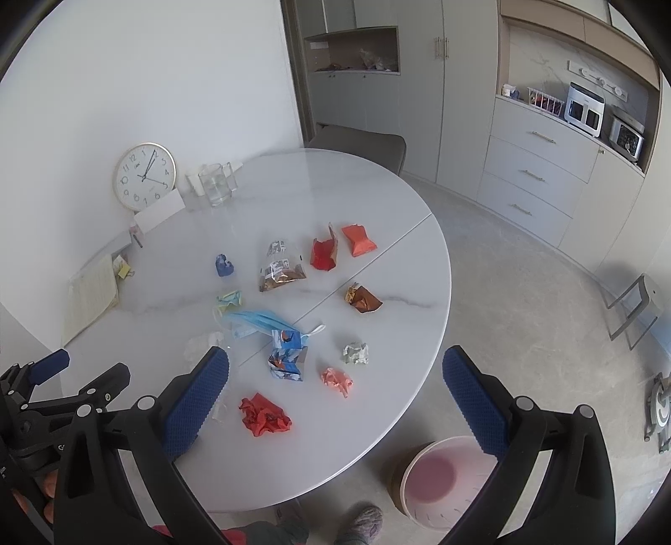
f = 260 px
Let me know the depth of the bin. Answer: 54.2 cm
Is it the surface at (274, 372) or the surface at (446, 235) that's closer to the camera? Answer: the surface at (274, 372)
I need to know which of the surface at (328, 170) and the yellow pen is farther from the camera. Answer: I can't spot any yellow pen.
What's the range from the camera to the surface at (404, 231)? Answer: 58.5 cm
